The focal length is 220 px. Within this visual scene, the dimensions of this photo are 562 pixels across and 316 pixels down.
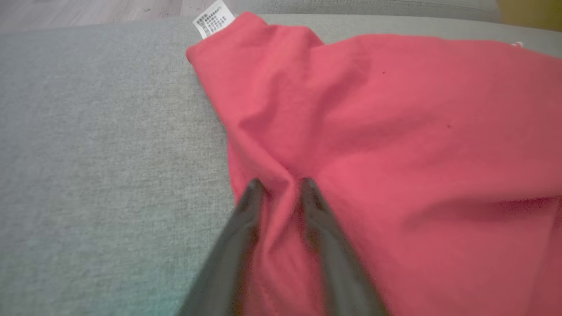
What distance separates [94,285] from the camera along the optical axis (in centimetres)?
8.5

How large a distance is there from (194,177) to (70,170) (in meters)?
0.067

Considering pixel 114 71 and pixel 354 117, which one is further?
pixel 114 71

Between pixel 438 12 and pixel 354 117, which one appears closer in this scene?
pixel 354 117

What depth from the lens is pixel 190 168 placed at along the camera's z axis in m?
0.114

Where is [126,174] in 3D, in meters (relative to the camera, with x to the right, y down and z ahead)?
(-0.081, 0.003, 0.111)

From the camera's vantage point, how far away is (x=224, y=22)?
0.146m

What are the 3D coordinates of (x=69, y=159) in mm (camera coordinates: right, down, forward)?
(-117, -4, 113)

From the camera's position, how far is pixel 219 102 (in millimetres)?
109

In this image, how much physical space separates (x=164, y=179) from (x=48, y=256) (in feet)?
0.191

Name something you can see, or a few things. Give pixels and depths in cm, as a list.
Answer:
- garment (394,131): 10.7 cm

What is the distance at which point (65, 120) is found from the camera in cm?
12.8

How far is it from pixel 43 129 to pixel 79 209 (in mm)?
69

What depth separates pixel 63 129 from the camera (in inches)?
4.86

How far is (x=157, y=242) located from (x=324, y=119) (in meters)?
0.099

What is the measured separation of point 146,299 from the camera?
0.084 metres

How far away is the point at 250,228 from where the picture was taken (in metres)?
0.076

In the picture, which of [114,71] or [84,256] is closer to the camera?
[84,256]
